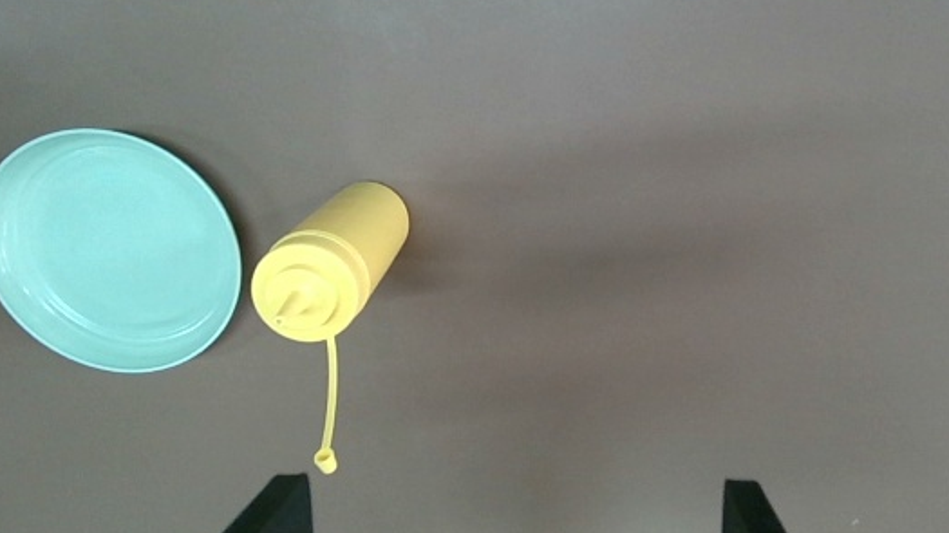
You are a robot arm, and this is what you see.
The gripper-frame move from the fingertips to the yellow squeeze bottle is 5 inches to the left, 0 inches up and 9 inches forward.
